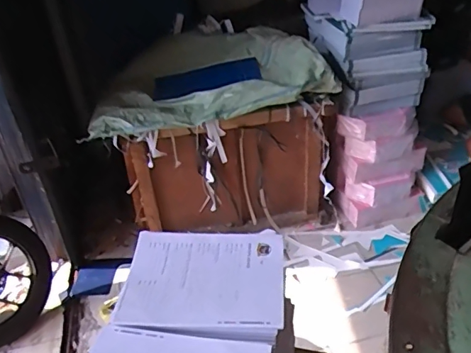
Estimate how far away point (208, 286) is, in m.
0.727
